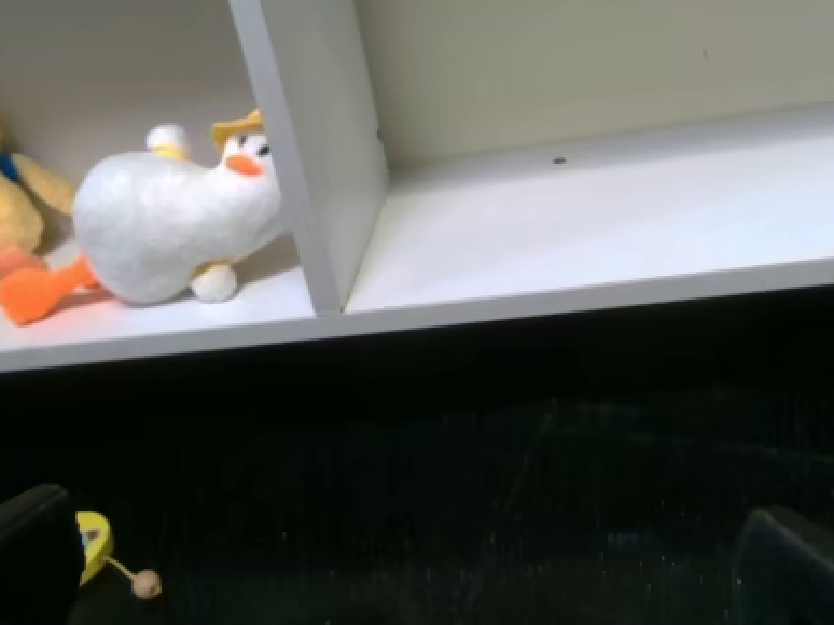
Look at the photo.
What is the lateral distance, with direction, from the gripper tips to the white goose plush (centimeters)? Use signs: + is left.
12.1
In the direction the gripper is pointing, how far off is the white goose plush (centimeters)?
23.7
